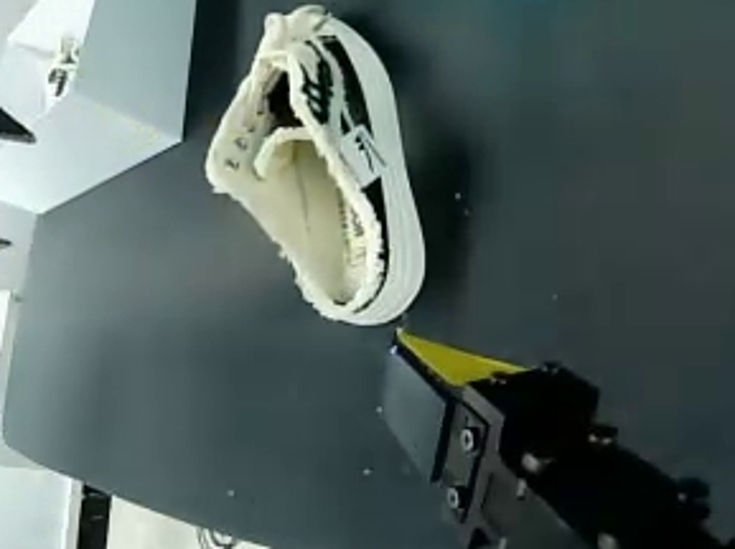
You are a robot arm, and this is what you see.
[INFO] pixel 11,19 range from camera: 56.6 inches
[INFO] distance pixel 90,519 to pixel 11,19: 73.6 inches
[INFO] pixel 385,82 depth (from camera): 15.1 inches
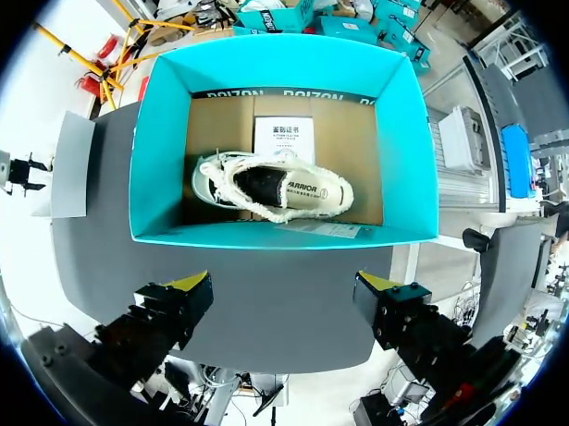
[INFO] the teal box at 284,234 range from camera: 9.4 inches
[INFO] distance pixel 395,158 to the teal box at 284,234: 9.1 inches
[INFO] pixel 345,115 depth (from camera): 13.2 inches
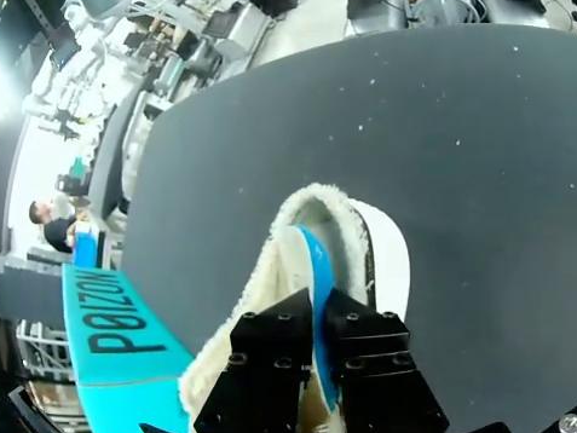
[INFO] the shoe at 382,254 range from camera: 4.5 inches
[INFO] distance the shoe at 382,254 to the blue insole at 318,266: 1.2 inches
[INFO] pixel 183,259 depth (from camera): 12.1 inches
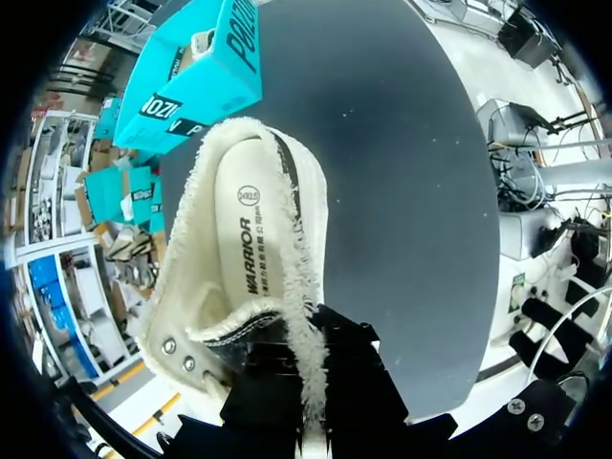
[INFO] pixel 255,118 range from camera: 12.0 inches
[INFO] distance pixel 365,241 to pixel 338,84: 10.3 inches
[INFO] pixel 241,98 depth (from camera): 10.8 inches
